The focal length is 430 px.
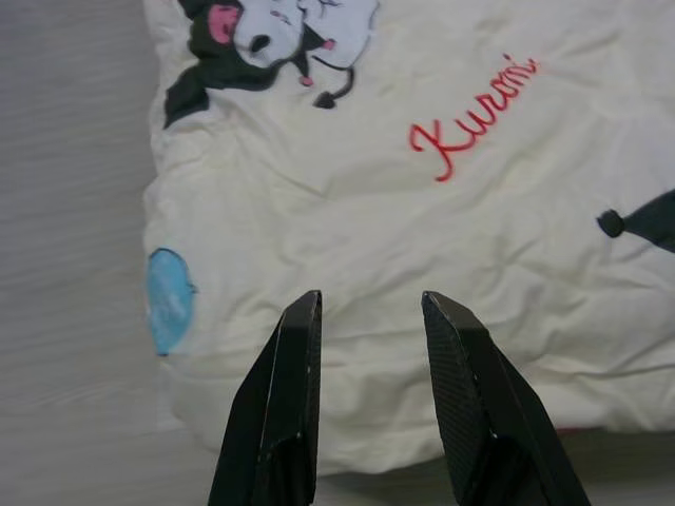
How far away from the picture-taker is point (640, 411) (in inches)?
10.16

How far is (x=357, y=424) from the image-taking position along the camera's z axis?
0.269 m

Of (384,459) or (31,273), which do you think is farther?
(31,273)

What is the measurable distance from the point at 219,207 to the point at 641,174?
0.899ft

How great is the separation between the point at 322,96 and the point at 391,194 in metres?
0.103

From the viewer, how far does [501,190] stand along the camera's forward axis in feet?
0.890

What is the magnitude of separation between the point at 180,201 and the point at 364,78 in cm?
16.5

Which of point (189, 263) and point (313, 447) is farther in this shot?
point (189, 263)

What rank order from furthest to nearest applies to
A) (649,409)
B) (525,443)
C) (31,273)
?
(31,273)
(649,409)
(525,443)

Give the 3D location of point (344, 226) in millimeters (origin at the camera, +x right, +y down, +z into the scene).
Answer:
(3, -17, 278)

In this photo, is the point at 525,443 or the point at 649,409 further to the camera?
the point at 649,409

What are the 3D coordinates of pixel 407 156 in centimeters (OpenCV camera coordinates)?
(4.6, -6.4, 29.2)

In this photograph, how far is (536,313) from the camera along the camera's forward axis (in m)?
0.251

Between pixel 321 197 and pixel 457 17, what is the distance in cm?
19.9

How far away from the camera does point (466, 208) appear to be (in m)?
0.269

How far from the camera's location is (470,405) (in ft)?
0.249

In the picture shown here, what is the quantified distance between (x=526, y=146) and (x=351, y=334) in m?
0.169

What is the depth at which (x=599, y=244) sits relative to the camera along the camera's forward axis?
254mm

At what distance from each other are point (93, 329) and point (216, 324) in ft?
2.236

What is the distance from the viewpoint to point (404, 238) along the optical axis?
268 mm

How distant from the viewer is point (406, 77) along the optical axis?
32.2cm

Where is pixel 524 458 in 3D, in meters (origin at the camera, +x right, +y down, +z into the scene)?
(0.028, 0.031, 0.066)

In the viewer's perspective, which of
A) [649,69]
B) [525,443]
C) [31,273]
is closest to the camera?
[525,443]
